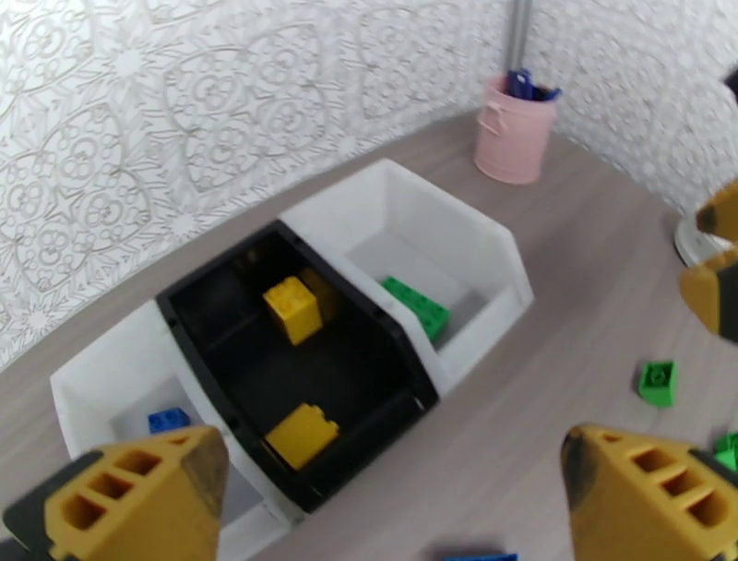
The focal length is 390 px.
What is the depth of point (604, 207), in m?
0.439
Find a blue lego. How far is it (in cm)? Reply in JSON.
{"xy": [170, 419], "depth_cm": 24.0}
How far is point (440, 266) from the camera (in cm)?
36.6
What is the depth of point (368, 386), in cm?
28.7
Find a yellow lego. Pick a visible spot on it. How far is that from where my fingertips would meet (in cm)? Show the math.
Where the fingertips would meet: pixel (396, 457), depth ≈ 9.0 cm
Yellow lego: pixel (293, 304), depth ≈ 29.1 cm
Forward = object depth − fingertip depth = 29.1 − 9.0 = 20.1 cm
Right of the fingertips ≈ -7.5 cm
Down from the fingertips ≈ -2.0 cm
Straight-line distance = √(forward² + right² + down²) = √(20.1² + (-7.5)² + (-2.0)²) = 21.5 cm
